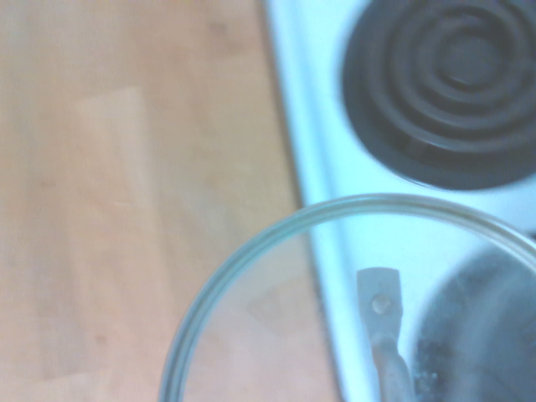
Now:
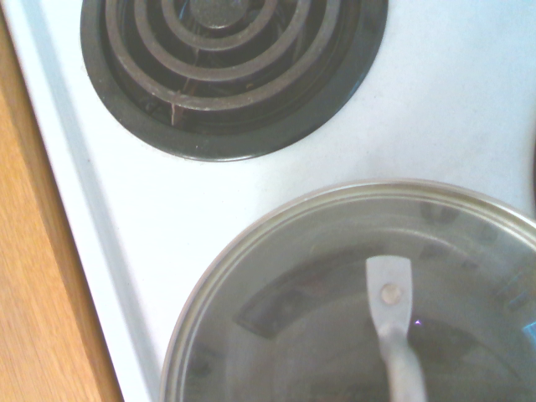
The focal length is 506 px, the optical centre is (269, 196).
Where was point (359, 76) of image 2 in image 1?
out of view
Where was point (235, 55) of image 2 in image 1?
[476, 106]
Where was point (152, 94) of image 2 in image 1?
[396, 126]
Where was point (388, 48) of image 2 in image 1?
out of view
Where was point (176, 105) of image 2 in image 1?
[418, 139]
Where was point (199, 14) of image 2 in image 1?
[448, 66]
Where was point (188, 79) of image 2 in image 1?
[432, 120]
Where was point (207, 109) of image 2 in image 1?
[448, 148]
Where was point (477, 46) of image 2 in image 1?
out of view
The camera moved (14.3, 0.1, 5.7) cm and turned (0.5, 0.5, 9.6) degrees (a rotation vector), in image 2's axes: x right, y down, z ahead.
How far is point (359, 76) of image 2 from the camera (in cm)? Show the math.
Match in image 1: out of view, so can't triangulate
Depth by eye ≈ 28.5 cm
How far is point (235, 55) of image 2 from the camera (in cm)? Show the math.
Match in image 1: (476, 106)
Lens distortion: small
Corrected for the turn = (476, 106) rotated by (-0.5, -0.5, -9.6) degrees = (453, 78)
Disparity in x = 453 - 235 = 218 px
Pixels from centre = 453 - 269 = 184 px
Depth = (focal length · move right - pixels from centre · move ahead) / disparity = (506 · 14.3 - 184 · 5.7) / 218 = (7235.8 - 1048.8) / 218 = 6187 / 218 = 28.4 cm
